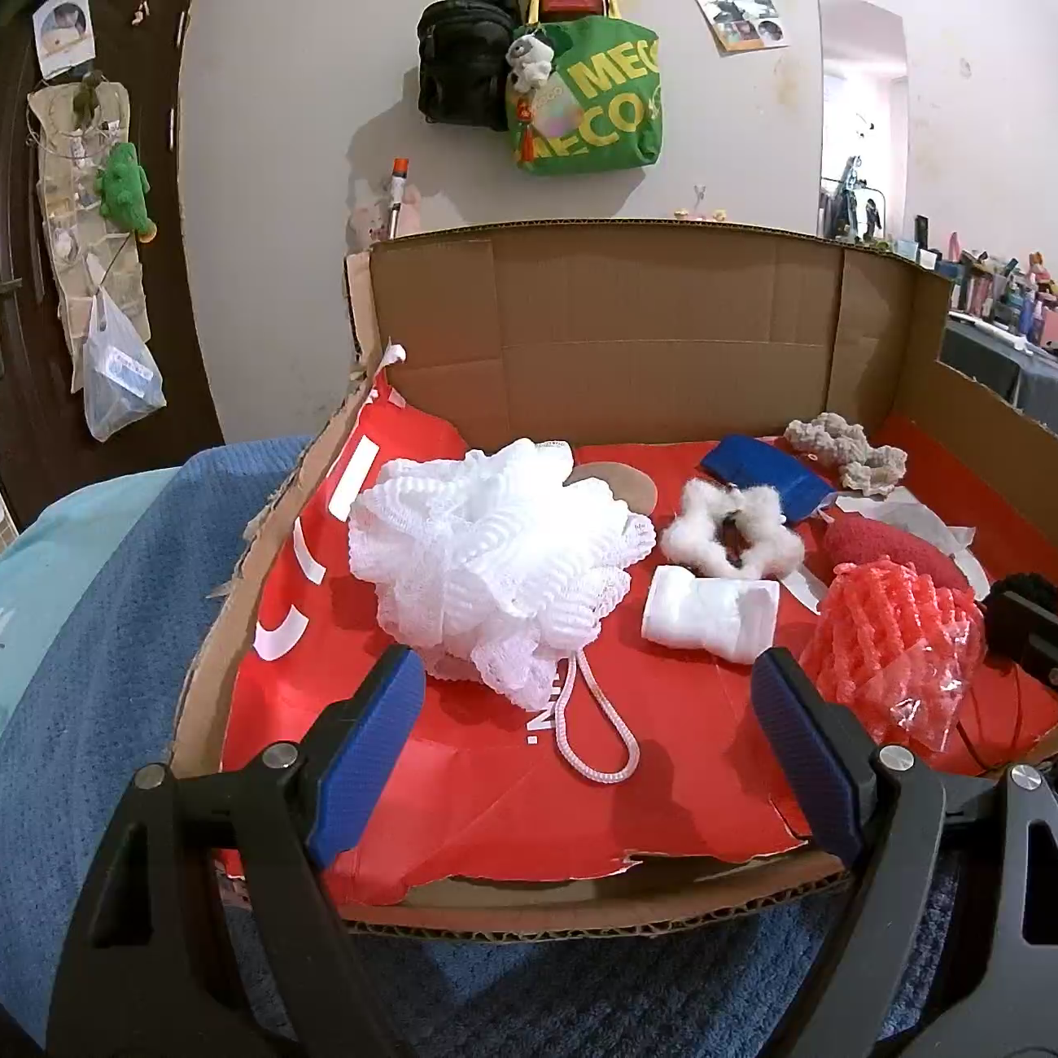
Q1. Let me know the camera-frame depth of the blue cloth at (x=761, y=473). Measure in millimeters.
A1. 261 millimeters

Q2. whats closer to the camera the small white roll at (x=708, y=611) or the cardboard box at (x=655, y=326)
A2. The small white roll

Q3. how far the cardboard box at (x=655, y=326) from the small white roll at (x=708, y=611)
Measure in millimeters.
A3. 175 millimeters

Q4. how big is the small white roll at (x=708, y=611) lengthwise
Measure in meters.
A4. 0.046 meters

